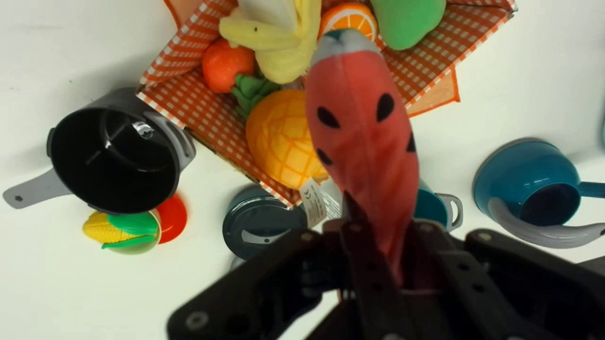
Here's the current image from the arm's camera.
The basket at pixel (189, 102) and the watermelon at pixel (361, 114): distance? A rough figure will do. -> 22 cm
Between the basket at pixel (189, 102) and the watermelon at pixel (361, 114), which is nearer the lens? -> The watermelon
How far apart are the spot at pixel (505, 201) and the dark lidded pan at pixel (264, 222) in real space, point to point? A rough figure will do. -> 31 cm
